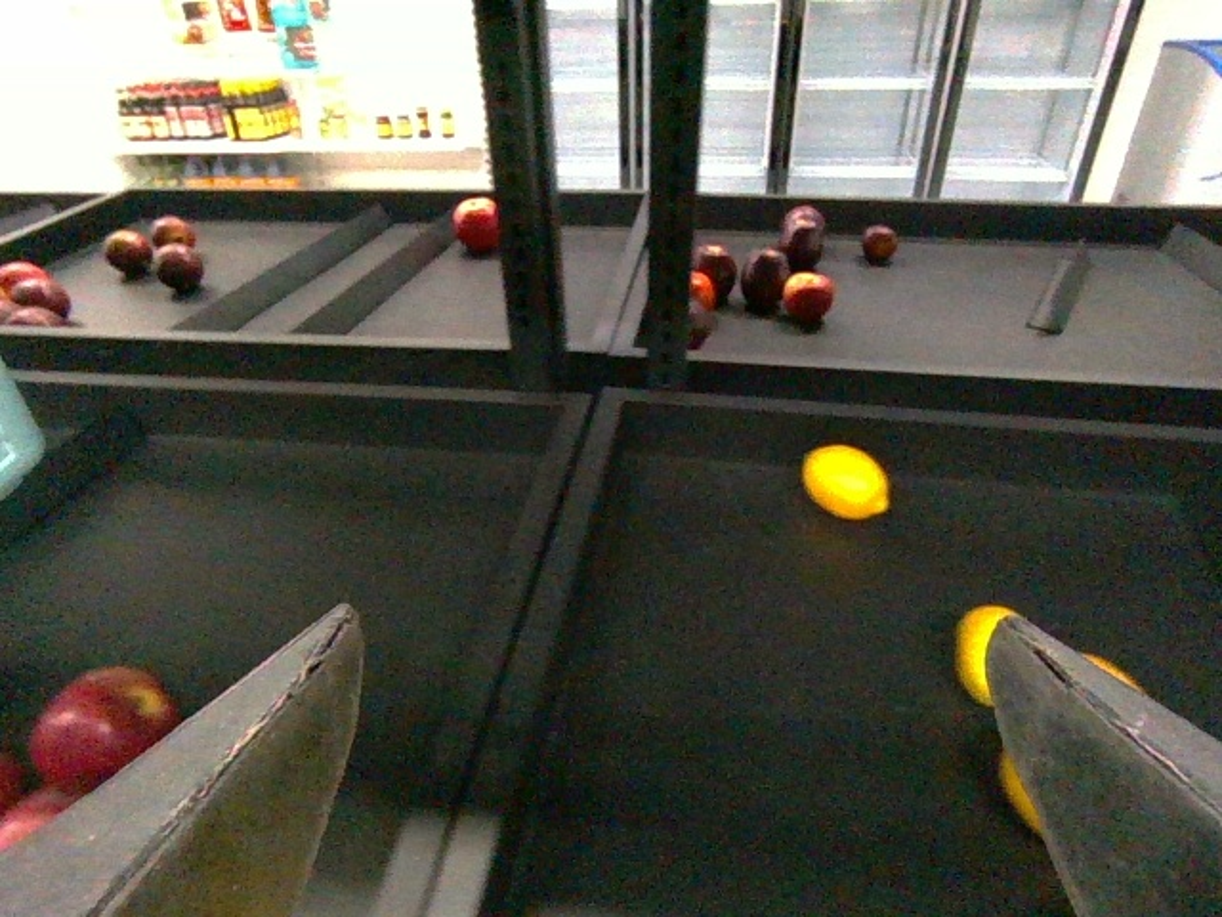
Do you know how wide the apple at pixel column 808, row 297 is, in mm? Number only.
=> 72
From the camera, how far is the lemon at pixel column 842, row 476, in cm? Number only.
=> 75.4
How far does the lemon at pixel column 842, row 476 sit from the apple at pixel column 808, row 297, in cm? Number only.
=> 44.3
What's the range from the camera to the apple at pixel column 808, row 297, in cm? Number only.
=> 110.9
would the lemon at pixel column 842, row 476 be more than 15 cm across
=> Nope.
